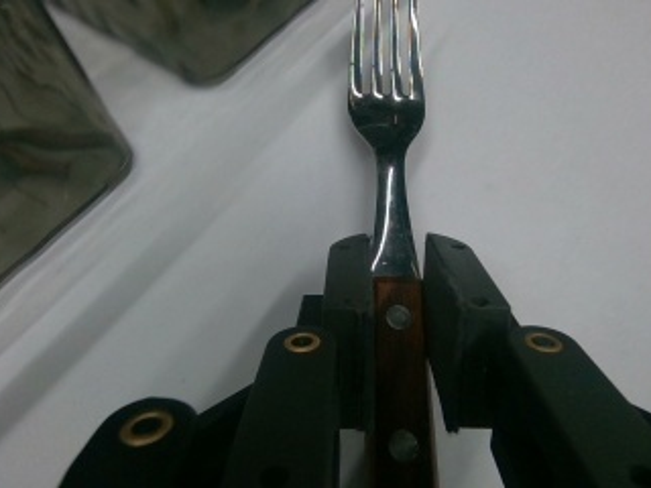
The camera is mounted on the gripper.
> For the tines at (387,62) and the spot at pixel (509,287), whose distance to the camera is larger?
The tines at (387,62)
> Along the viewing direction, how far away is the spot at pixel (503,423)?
6.7 centimetres
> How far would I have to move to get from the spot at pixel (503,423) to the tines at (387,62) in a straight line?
11.5 centimetres
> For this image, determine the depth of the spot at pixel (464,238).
12.7 centimetres
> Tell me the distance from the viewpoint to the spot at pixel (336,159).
14.0 centimetres
